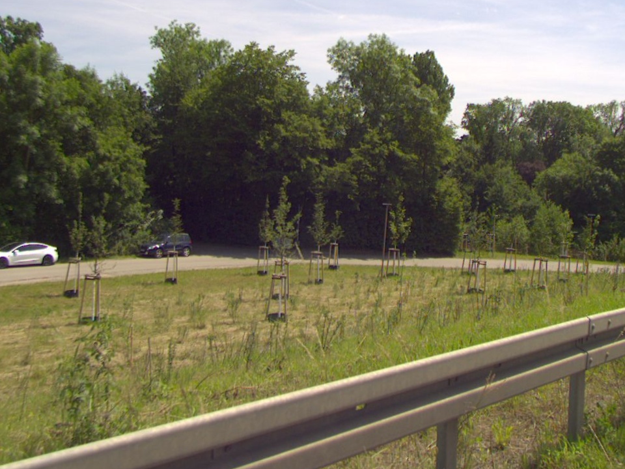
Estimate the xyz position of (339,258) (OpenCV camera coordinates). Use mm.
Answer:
(2236, 1882, 53830)

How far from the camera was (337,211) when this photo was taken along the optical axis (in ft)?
157

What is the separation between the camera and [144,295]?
33665 millimetres

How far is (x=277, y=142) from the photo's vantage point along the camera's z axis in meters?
57.1

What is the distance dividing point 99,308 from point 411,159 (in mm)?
39251

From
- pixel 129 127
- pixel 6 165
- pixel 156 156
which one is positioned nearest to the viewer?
pixel 6 165

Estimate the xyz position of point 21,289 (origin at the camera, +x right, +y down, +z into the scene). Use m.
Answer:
(-14.74, 2.67, 32.78)

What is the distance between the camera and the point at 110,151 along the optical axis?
44641mm

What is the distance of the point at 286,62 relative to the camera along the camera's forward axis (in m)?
55.8

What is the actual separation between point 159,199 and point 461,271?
1207 inches

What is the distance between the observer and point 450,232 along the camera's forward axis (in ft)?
201

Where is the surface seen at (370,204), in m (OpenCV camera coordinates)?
(5.30, -2.66, 59.01)

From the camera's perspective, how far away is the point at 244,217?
204ft

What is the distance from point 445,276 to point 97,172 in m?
24.4

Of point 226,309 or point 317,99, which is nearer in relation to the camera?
point 226,309

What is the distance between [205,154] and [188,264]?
56.6 ft

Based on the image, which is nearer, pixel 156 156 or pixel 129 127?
pixel 129 127

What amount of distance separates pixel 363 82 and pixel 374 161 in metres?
7.57

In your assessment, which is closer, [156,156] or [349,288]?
[349,288]

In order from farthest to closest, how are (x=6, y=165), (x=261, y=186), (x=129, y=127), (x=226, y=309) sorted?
(x=261, y=186)
(x=129, y=127)
(x=6, y=165)
(x=226, y=309)

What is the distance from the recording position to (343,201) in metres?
57.2

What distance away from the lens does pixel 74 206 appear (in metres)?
44.7

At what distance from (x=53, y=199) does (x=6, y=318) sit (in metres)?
20.1
